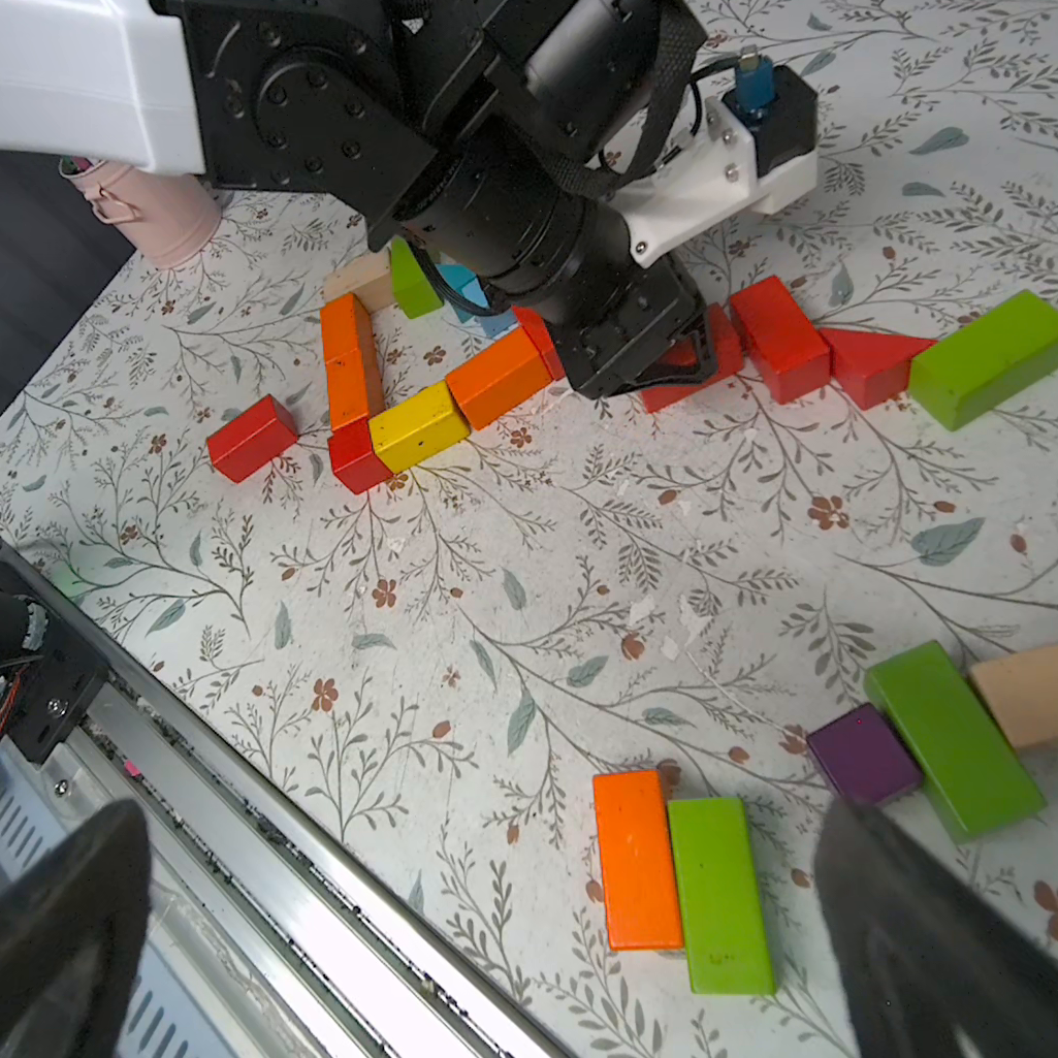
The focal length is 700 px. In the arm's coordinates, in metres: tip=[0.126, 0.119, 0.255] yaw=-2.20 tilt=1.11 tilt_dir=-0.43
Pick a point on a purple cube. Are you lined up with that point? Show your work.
Purple cube: at (863, 751)
Going straight down, the gripper lands at: (709, 923)
Error right in the picture ≈ 0.068 m
Error up in the picture ≈ 0.052 m
Picture right, in the arm's axes = (cos(yaw), sin(yaw)) = (cos(-2.20), sin(-2.20)) = (-0.589, -0.808)
Picture up, in the arm's axes = (-sin(yaw), cos(yaw)) = (0.808, -0.589)
Move = error right · picture right + error up · picture up = 0.068 · (-0.589, -0.808) + 0.052 · (0.808, -0.589) = (0.002, -0.086) m
Target = tip + move = (0.126, 0.119) + (0.002, -0.086) = (0.128, 0.033) m
Distance to move = √(0.002² + (-0.086)²) = 0.086 m
Lined up (within 0.02 m)? 0.086 ≥ 0.02, so no
